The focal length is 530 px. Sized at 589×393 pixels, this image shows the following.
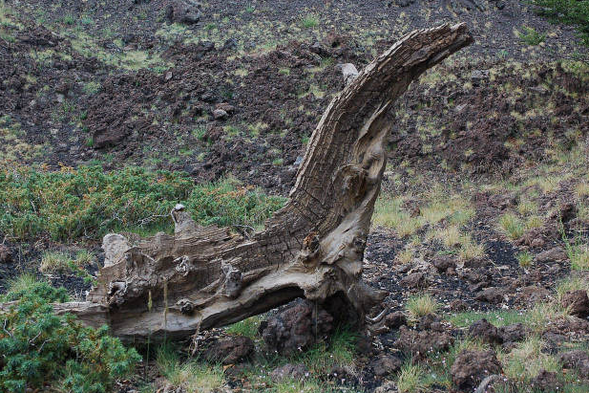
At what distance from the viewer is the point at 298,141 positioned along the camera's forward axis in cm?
1238

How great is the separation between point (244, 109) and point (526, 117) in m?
6.85

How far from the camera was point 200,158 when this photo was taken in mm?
12406

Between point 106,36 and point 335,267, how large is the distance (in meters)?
17.2

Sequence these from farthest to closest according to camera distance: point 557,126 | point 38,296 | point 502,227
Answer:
1. point 557,126
2. point 502,227
3. point 38,296

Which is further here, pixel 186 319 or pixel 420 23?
pixel 420 23

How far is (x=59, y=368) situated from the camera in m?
2.95

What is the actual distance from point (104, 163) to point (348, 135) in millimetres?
9856

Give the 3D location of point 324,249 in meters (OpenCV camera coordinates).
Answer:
(0.20, 0.35, 3.62)

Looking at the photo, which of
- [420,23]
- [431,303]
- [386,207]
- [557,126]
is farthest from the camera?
[420,23]

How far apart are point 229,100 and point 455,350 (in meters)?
11.9

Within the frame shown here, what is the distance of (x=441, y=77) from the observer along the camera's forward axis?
14034 mm

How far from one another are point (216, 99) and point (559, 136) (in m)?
8.47

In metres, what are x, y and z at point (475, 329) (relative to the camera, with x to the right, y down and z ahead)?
(1.23, 0.90, 3.59)

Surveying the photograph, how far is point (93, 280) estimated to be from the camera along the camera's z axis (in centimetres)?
386

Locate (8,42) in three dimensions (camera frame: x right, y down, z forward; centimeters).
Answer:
(-843, -453, 1597)

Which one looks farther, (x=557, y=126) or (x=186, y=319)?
(x=557, y=126)

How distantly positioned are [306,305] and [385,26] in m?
16.0

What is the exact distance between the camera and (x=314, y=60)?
15.2 meters

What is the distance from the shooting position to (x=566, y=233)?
611 centimetres

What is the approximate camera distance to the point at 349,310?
3669mm

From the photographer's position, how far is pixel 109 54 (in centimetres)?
1705
